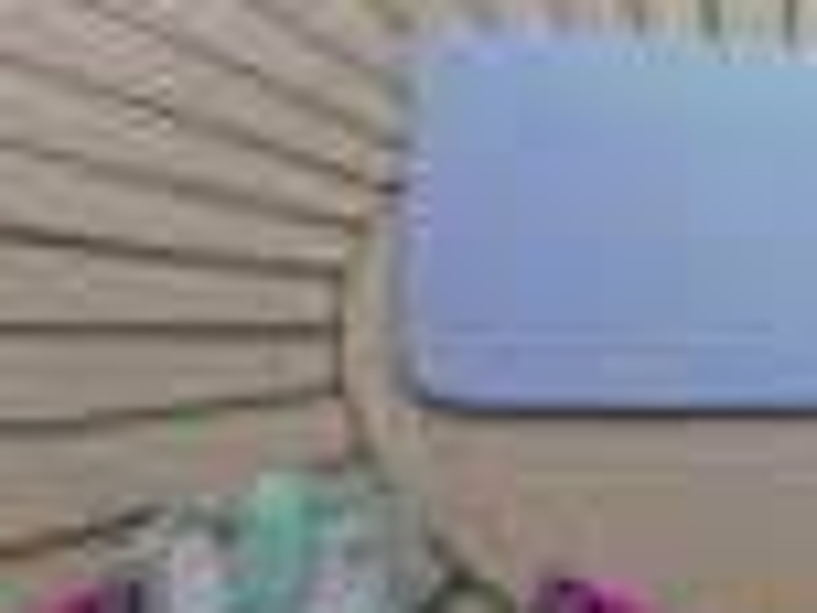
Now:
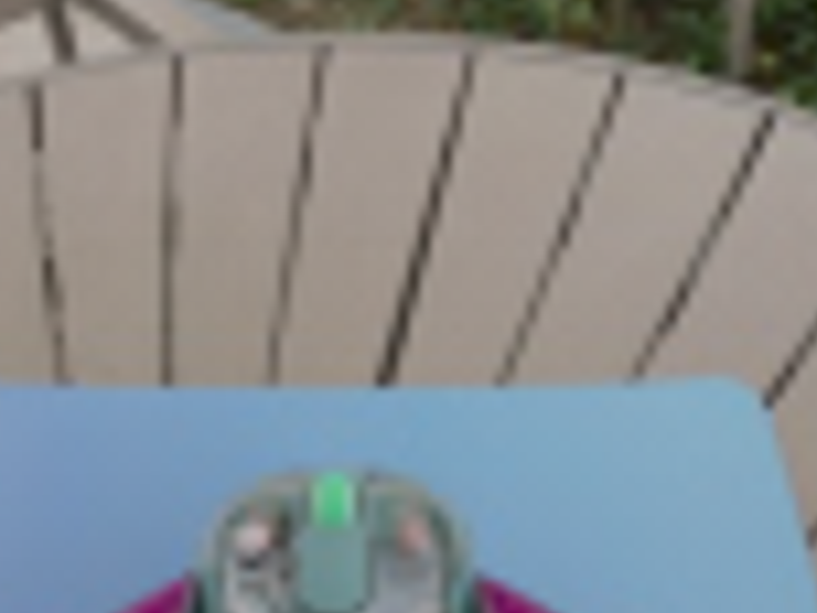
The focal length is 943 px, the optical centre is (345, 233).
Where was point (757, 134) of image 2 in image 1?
out of view
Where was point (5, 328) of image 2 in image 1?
[431, 4]
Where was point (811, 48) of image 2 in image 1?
out of view
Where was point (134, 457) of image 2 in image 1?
[572, 59]
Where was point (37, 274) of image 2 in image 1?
out of view
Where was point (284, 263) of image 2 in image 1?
out of view
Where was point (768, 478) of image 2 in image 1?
out of view
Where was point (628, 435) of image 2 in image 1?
out of view
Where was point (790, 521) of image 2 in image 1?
out of view
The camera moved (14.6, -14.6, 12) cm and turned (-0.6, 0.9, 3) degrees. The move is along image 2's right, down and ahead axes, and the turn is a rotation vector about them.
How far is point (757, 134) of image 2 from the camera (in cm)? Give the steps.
In image 1: out of view, so can't triangulate
Depth by eye ~ 37.9 cm
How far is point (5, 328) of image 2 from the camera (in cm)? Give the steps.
In image 1: (431, 4)
Lens distortion: too large to triangulate
Depth by eye ~ 31.1 cm
